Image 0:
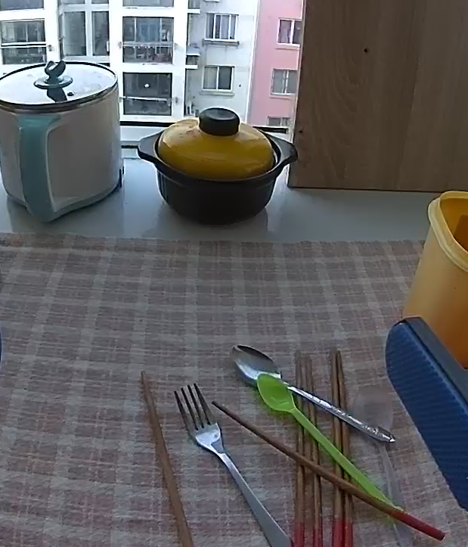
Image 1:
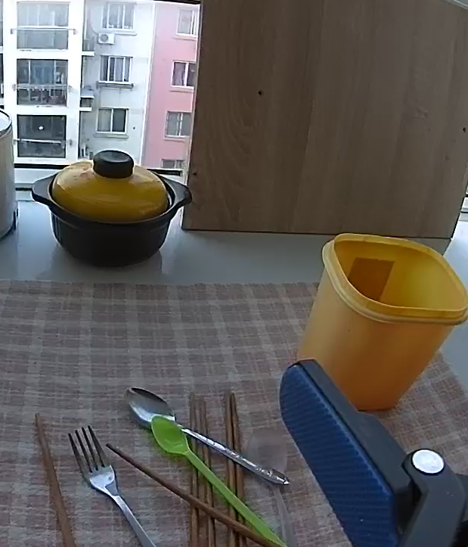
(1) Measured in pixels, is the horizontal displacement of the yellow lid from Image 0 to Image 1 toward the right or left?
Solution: left
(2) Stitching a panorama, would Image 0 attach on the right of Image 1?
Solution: no
